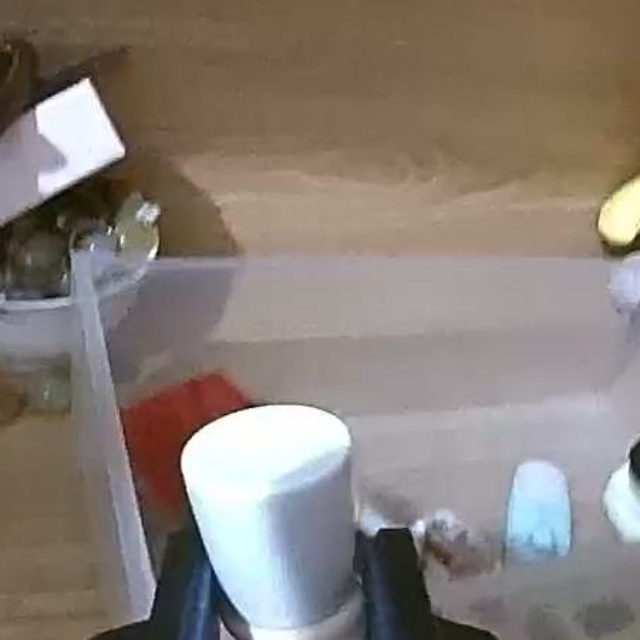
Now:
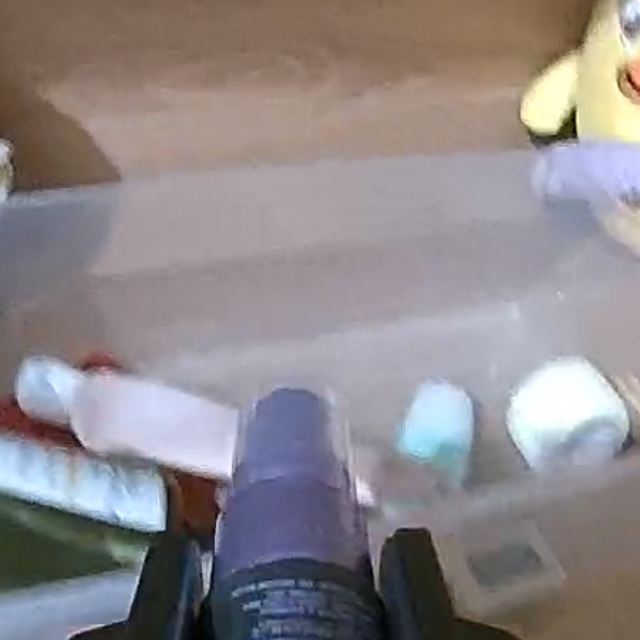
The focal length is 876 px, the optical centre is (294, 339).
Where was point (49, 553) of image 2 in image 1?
hidden
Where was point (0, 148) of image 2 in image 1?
[149, 210]
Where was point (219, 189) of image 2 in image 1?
[368, 271]
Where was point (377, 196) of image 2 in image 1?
[498, 290]
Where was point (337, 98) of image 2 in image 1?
[440, 196]
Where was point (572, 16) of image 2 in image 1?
out of view
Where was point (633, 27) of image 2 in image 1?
out of view
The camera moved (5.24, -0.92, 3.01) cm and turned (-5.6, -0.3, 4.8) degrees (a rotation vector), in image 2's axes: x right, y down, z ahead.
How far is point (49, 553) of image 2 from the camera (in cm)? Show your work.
In image 1: hidden, so can't triangulate
Depth by eye ~ 17.9 cm
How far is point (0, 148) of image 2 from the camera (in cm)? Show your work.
In image 1: (149, 210)
Lens distortion: too large to triangulate
Depth by eye ~ 33.4 cm
